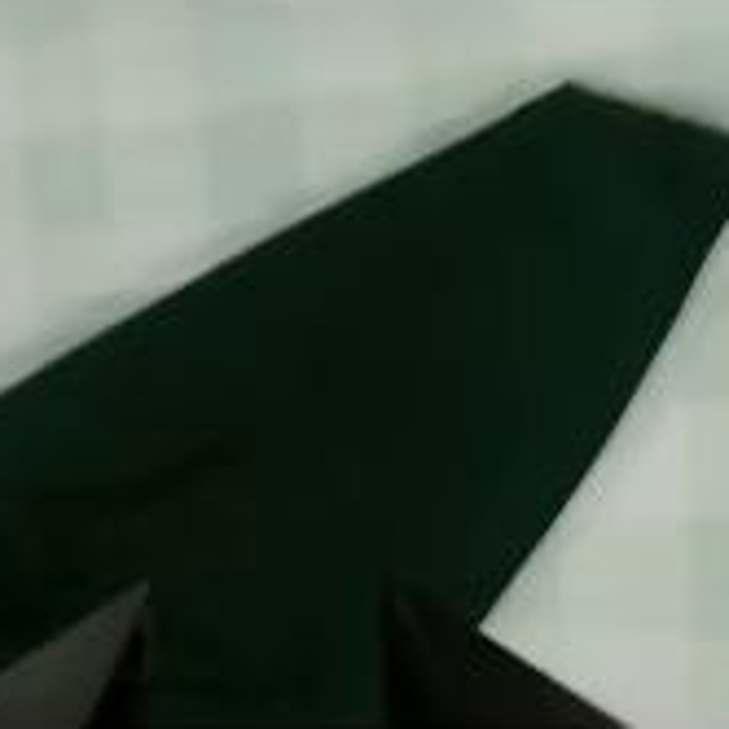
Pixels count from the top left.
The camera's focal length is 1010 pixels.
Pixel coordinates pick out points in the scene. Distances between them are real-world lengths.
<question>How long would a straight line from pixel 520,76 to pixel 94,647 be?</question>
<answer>roughly 0.245 m</answer>
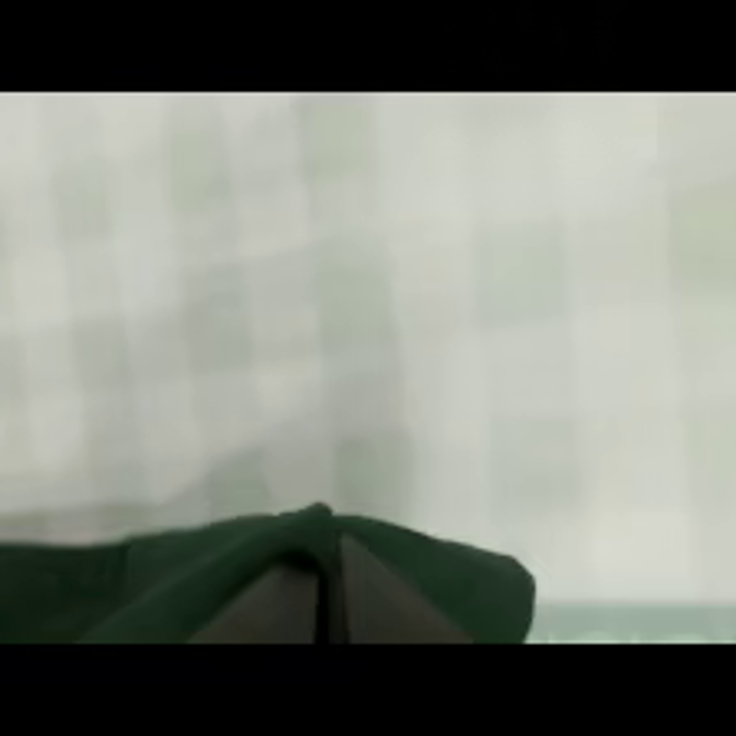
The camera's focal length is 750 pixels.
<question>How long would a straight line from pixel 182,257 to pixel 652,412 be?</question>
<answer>roughly 0.243 m</answer>
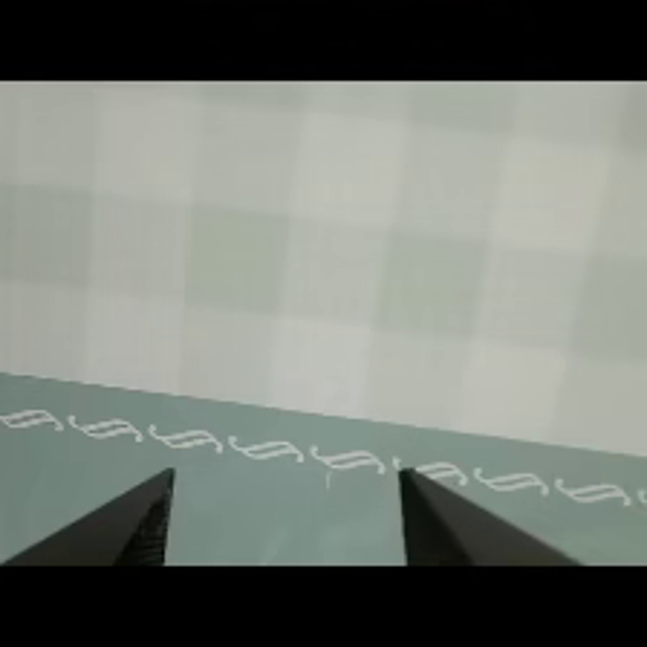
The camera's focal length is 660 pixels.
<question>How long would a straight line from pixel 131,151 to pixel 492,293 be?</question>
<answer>roughly 0.157 m</answer>
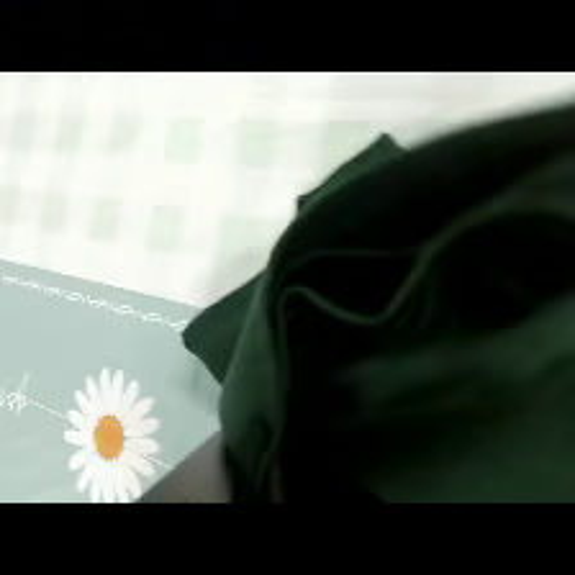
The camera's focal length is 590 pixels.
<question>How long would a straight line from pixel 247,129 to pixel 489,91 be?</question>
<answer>roughly 0.158 m</answer>
